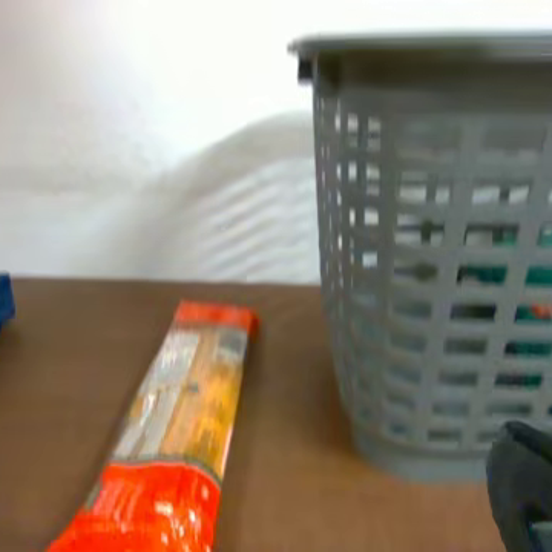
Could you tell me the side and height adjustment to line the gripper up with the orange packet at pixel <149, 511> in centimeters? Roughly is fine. left 5 cm / down 17 cm
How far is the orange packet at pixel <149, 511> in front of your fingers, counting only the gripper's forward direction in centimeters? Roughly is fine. 12 cm
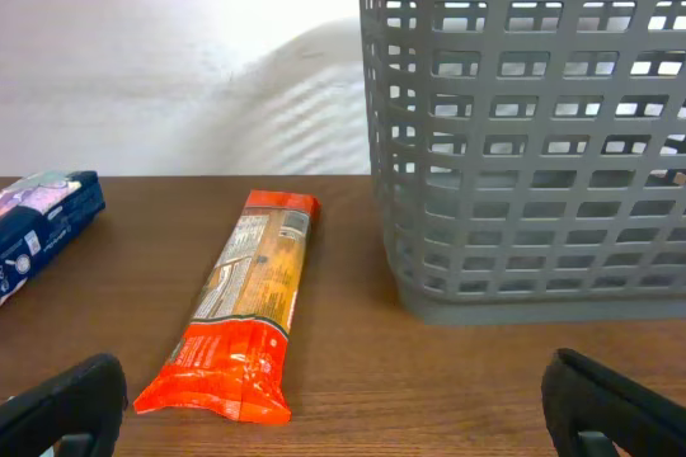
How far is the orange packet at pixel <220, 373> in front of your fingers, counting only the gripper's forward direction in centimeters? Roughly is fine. 12 cm
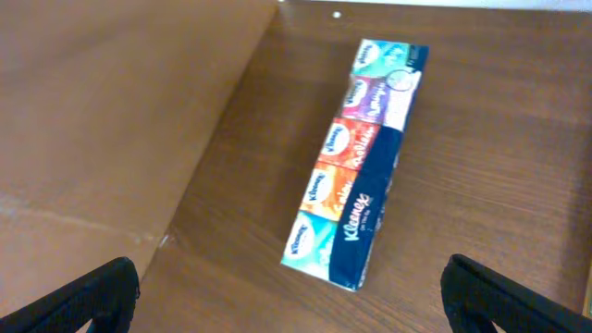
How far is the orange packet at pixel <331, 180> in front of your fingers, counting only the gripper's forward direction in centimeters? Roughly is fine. 19 cm
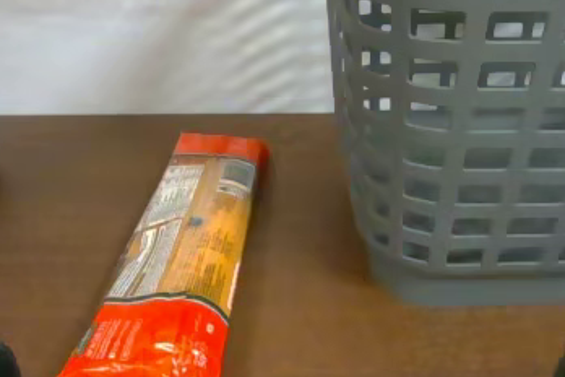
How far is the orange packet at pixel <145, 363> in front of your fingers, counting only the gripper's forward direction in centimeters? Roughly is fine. 13 cm
